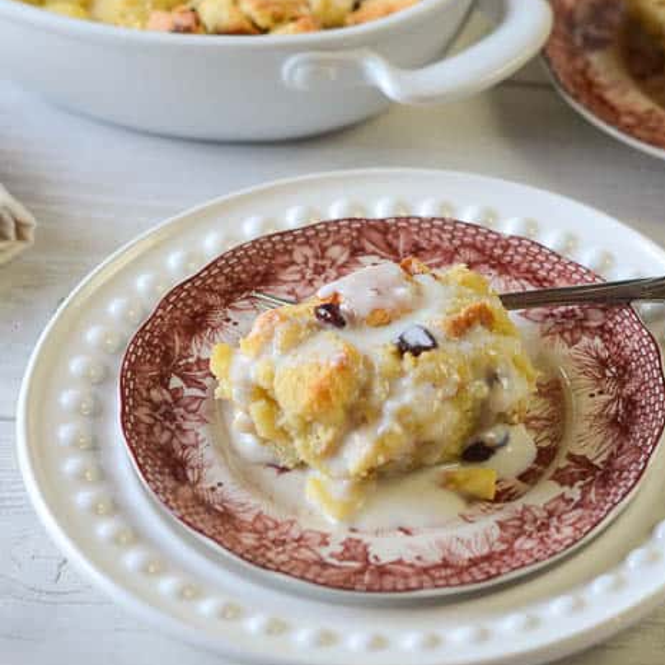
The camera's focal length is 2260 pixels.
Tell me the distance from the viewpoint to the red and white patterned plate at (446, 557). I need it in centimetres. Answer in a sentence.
From the lens, the red and white patterned plate at (446, 557) is about 66 centimetres away.
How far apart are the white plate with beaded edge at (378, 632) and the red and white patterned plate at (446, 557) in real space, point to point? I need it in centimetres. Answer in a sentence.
Going straight from the white plate with beaded edge at (378, 632) to the red and white patterned plate at (446, 557) covers 3 centimetres.
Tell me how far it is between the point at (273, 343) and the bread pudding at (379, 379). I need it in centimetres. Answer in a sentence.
The direct distance between the point at (273, 343) and the bread pudding at (379, 379) works out to 4 centimetres.
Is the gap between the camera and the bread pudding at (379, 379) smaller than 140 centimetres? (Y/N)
Y
